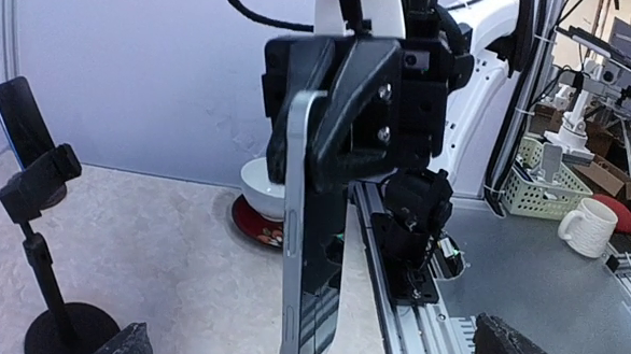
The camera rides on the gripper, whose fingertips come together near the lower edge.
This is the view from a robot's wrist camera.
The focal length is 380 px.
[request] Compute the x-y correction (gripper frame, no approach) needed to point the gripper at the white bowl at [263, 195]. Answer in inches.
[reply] To line the gripper up with the white bowl at [263, 195] in its own frame, it should move 2.4 inches to the left and 7.3 inches down.
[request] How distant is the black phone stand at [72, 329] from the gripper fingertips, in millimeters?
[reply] About 330 millimeters from the black phone stand at [72, 329].
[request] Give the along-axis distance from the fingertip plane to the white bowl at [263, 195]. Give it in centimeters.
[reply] 37.9 centimeters or so.
